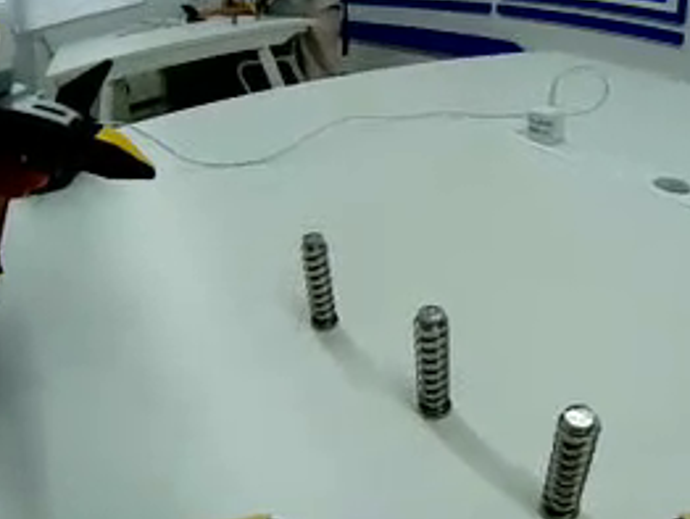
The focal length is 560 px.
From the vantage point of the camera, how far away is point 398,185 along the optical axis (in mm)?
511

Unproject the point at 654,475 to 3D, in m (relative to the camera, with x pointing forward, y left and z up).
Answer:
(0.202, -0.131, -0.097)

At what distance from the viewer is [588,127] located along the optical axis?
646 millimetres

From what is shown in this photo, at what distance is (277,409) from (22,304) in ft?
0.841

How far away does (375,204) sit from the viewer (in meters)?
0.478

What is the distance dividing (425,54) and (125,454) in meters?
3.711

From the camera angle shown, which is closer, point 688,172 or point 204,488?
point 204,488

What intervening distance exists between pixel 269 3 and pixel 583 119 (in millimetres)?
2326

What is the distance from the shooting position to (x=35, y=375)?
0.310m

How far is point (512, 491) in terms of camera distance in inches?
8.33

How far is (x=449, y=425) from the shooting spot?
25.1 cm

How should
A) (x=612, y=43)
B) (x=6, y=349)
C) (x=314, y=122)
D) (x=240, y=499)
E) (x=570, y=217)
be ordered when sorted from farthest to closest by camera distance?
(x=612, y=43), (x=314, y=122), (x=570, y=217), (x=6, y=349), (x=240, y=499)

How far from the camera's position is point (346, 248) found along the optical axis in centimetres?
41.3

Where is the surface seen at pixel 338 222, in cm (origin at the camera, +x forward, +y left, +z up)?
(45.2, 0.6, 3.0)

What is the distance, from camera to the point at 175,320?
1.155 ft

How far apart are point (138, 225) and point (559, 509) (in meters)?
0.424

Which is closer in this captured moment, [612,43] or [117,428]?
[117,428]

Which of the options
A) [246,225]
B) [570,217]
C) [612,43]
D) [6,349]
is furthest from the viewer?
[612,43]

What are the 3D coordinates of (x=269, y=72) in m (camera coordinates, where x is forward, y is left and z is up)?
(2.240, 0.341, 0.775)

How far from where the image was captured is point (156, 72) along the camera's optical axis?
12.383 feet

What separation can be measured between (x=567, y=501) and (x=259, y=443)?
0.142m

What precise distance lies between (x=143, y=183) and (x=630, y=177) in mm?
516

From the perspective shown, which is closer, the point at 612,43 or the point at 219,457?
the point at 219,457
